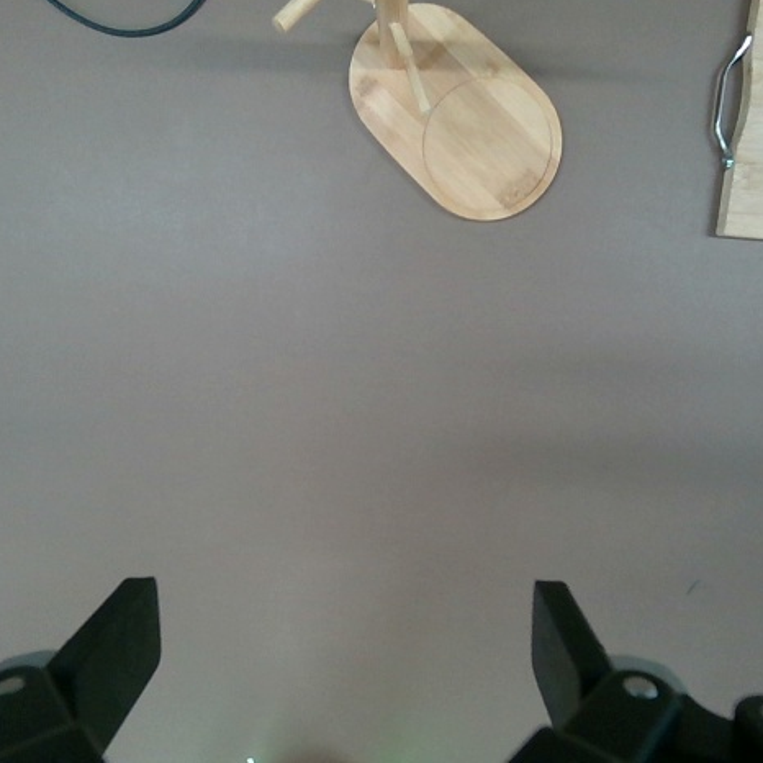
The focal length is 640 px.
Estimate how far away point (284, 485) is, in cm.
65.4
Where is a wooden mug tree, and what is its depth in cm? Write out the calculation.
Pixel: (462, 117)
Endpoints: (375, 137), (479, 32)
Span in pixels = √((479 − 375)² + (137 − 32)²) = 148 px
Real span ≈ 13.1 cm
Distance from the camera = focal length × real span ÷ span in pixels = 640 × 13.1 ÷ 148 = 56.6 cm
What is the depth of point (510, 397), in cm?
63.2
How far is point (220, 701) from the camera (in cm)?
69.6
